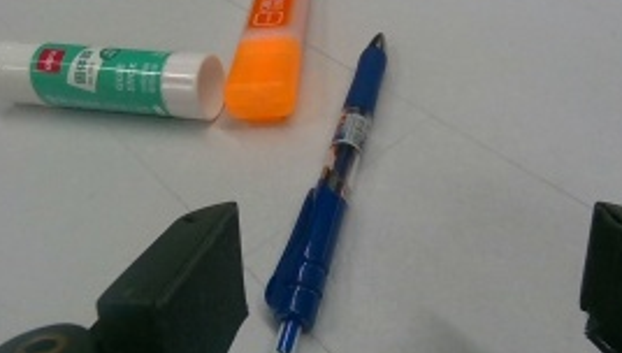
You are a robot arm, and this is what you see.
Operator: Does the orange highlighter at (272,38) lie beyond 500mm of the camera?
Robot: No.
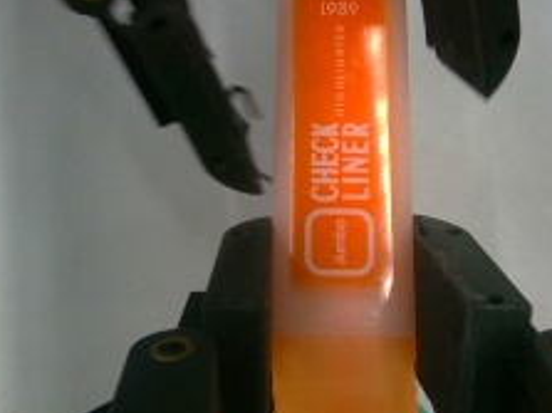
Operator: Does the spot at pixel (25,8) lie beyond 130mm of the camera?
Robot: Yes.
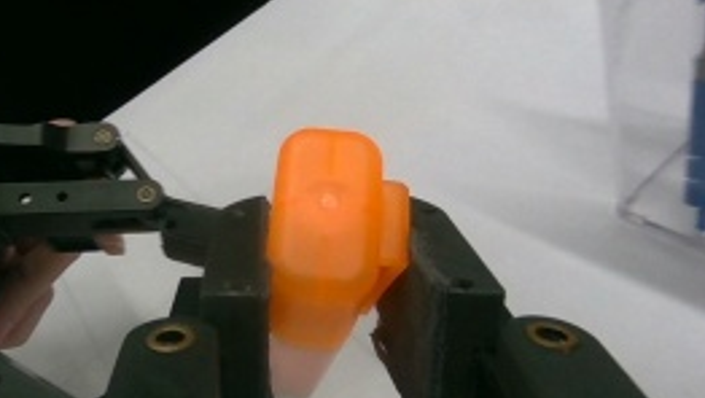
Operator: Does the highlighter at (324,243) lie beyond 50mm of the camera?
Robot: Yes.
